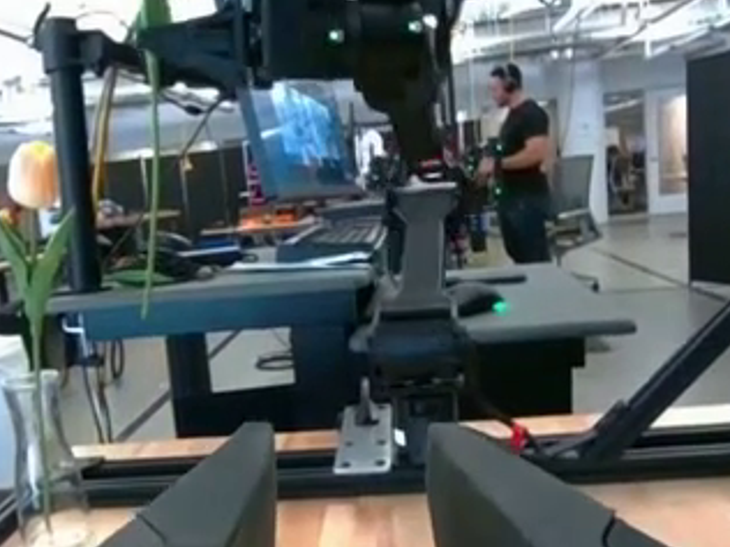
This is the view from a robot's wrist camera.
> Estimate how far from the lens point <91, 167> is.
Point <91, 167> is at a depth of 107.4 centimeters.
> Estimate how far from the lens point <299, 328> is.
Point <299, 328> is at a depth of 99.6 centimeters.
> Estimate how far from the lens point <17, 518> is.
Point <17, 518> is at a depth of 60.6 centimeters.
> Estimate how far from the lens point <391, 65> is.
Point <391, 65> is at a depth of 55.3 centimeters.
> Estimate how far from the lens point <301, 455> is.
Point <301, 455> is at a depth of 68.3 centimeters.
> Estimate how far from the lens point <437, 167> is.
Point <437, 167> is at a depth of 65.9 centimeters.
